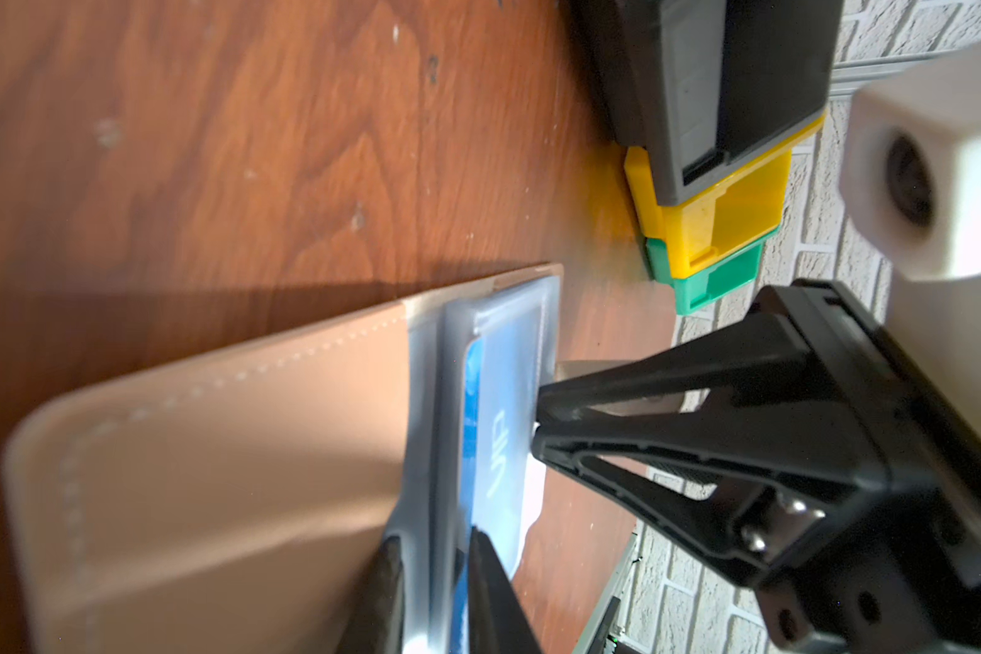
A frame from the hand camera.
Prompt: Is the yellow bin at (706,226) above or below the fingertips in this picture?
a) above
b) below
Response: a

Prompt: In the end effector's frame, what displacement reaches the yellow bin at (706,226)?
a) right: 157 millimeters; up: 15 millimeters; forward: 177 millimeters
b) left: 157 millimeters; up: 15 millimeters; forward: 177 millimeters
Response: a

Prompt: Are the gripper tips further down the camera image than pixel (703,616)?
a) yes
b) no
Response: b

